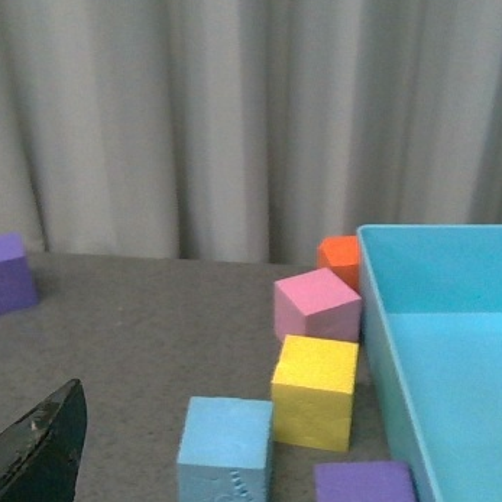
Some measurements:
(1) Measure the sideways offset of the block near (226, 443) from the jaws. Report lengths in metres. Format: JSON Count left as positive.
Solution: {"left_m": 0.034}
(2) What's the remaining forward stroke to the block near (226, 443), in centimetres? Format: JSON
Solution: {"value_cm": 19.9}
